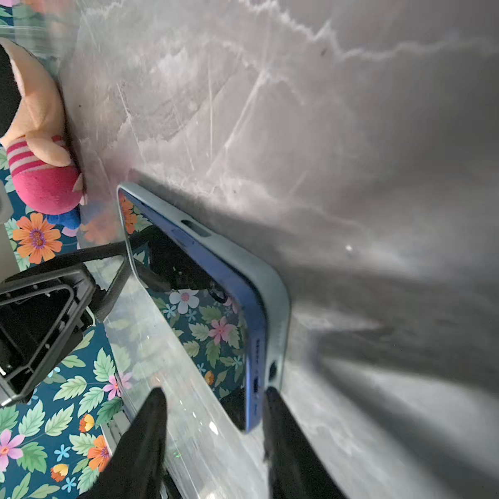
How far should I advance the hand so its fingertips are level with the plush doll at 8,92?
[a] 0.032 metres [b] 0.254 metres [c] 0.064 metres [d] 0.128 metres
b

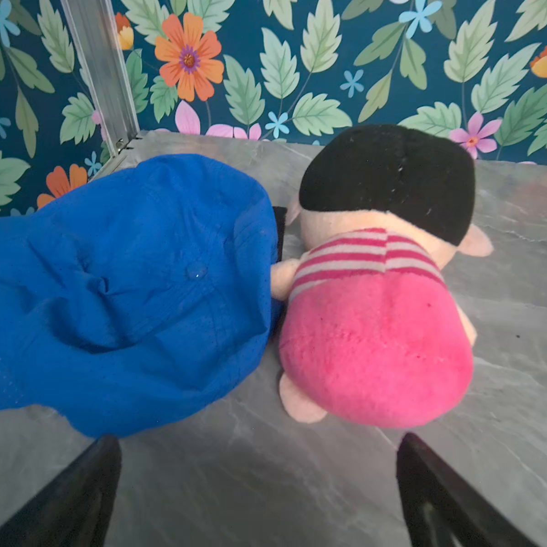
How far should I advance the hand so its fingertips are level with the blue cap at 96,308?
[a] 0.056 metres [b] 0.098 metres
b

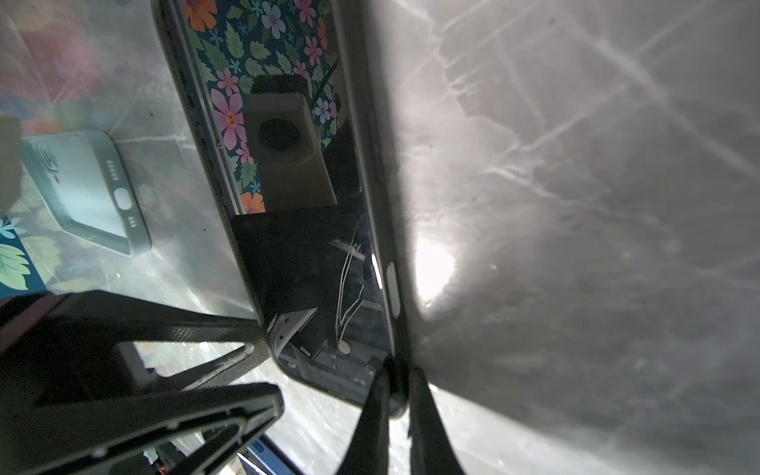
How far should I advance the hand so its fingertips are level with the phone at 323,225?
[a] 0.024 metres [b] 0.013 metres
a

